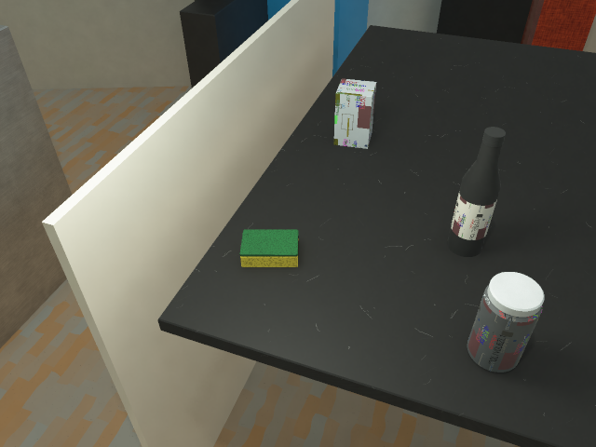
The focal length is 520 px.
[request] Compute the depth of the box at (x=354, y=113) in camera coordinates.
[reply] Roughly 110.8 centimeters from the viewpoint.
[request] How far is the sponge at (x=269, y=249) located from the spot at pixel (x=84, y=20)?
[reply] Estimated: 278.4 centimeters.
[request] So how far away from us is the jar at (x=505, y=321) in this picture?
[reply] About 65.8 centimeters from the camera.
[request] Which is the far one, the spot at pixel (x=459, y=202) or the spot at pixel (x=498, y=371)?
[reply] The spot at pixel (x=459, y=202), I'd say.
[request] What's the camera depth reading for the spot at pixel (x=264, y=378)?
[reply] I'd estimate 174.4 centimeters.
